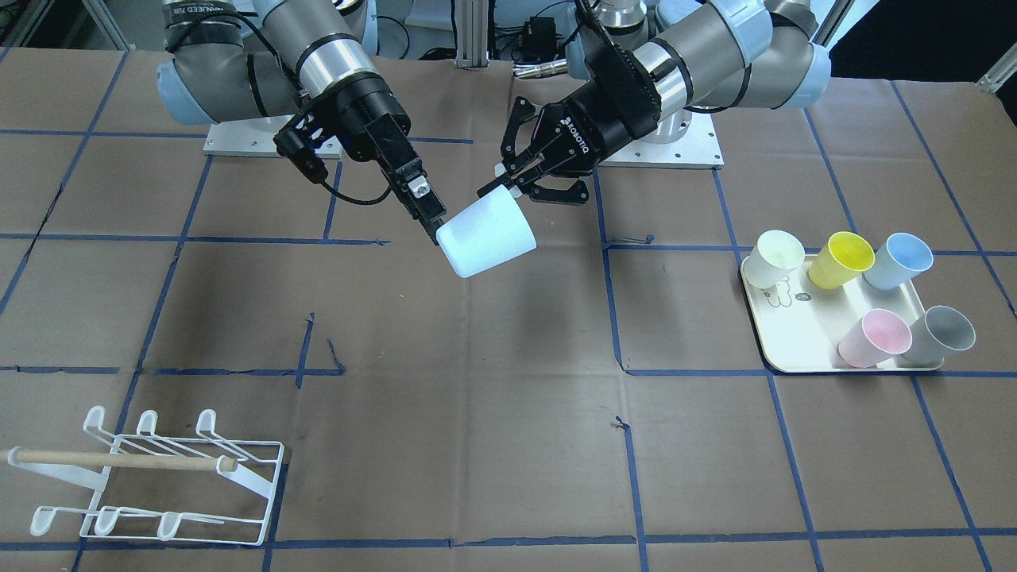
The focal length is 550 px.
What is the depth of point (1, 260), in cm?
90.7
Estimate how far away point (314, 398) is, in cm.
82.5
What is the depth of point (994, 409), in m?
0.866
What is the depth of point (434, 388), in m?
0.835
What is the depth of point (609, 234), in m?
0.995
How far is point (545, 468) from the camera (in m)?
0.790
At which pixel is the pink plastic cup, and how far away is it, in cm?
(880, 335), 87.3 cm
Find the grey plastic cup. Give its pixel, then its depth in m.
(940, 330), 0.878 m
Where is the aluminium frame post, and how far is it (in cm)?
(472, 17), 109.2 cm
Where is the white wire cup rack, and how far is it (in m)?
(203, 488), 0.749 m
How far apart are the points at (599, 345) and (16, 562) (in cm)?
82.4
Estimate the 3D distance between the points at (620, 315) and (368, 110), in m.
0.535
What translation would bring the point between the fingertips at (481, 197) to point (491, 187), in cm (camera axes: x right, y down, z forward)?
1.1, -0.9, -0.6
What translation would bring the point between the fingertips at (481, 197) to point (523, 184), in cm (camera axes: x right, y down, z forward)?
4.3, -1.1, -1.1
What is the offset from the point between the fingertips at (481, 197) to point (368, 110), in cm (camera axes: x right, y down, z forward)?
-11.0, -8.1, -2.5
